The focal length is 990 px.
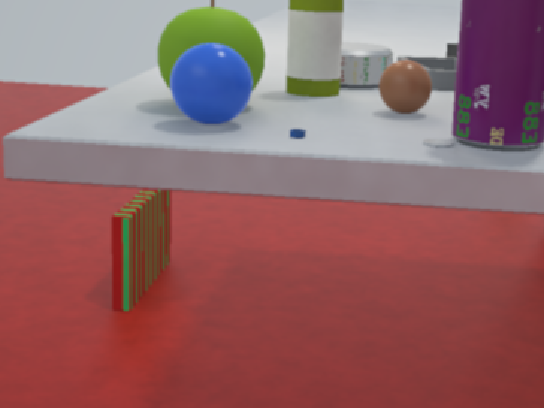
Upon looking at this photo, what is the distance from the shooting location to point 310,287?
98.86 inches

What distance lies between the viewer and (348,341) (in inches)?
85.87

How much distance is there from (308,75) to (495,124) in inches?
9.39

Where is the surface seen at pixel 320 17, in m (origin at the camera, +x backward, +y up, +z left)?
(-0.838, 0.158, -0.041)

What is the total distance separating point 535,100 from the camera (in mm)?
651

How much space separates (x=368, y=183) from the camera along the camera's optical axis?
2.058 feet

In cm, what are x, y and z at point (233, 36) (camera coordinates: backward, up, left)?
(-75.0, 12.5, 2.8)

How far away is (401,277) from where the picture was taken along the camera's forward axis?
260.2cm

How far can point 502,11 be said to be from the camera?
63.3 cm

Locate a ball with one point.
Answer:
(405,87)

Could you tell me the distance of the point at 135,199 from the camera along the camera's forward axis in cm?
241.2

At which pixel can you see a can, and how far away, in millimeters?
(505, 57), 640 millimeters

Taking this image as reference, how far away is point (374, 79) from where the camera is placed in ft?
2.995
